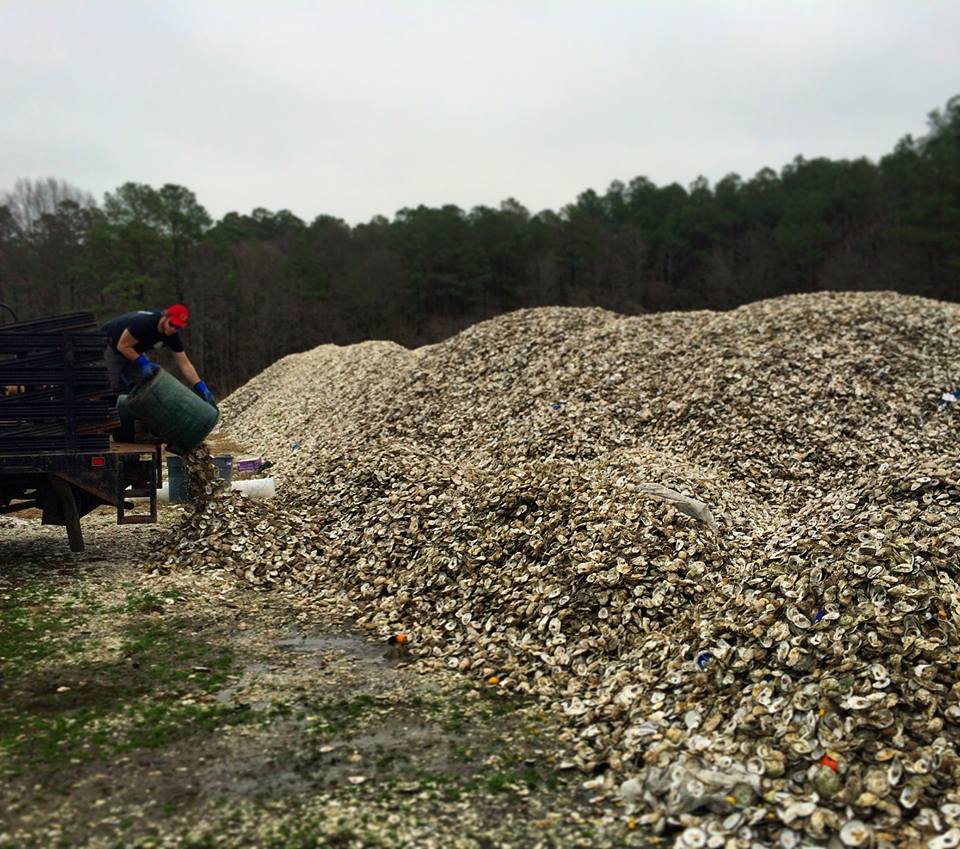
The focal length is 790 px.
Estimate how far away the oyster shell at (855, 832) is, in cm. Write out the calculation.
Edges: (839, 833), (872, 833)
Actual size ≈ 17.4 cm
Apparent size = 872 − 839 = 33 px
Distance = focal length × actual size ÷ apparent size = 790 × 17.4 ÷ 33 = 416.5 cm
